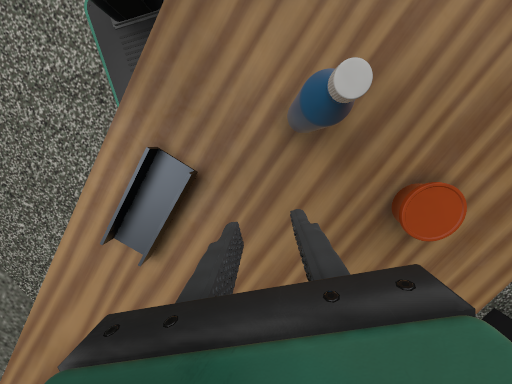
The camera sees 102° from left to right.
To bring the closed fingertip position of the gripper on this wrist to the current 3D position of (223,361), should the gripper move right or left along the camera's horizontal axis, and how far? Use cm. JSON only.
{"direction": "left", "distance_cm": 1.7}

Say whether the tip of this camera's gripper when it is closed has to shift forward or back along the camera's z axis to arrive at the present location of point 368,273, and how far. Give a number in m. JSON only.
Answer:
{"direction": "back", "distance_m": 0.116}

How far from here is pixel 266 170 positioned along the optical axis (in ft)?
1.311

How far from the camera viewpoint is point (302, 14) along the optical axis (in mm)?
340

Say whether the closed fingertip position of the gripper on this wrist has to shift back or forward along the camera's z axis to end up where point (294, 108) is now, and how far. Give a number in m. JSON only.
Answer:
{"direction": "forward", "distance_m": 0.093}

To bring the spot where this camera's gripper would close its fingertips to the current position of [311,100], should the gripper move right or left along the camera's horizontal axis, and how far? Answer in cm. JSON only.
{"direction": "right", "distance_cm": 4.8}

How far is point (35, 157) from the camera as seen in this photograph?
1304 millimetres

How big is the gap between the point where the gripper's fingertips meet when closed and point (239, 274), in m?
0.311

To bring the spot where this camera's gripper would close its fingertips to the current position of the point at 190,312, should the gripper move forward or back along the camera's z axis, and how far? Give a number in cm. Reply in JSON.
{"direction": "back", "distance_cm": 11.5}

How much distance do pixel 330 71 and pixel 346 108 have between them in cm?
3.9

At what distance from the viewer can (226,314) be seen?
0.064 m

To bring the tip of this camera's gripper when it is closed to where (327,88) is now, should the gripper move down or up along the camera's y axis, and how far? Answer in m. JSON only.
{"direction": "up", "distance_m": 0.121}

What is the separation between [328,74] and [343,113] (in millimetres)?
41

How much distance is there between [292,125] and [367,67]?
19.1 centimetres

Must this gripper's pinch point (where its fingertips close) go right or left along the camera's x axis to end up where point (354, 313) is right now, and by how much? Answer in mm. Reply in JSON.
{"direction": "right", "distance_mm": 16}

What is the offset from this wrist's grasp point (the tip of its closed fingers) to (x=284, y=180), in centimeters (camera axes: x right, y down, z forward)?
(4.6, -5.4, 22.0)

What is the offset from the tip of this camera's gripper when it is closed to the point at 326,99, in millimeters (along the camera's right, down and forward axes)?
(57, -119, 13)

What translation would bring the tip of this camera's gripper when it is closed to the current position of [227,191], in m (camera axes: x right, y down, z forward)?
(-0.066, -0.033, 0.230)

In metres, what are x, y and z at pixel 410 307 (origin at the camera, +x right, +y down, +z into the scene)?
(0.038, 0.029, 0.052)

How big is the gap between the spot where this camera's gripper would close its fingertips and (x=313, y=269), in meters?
0.091
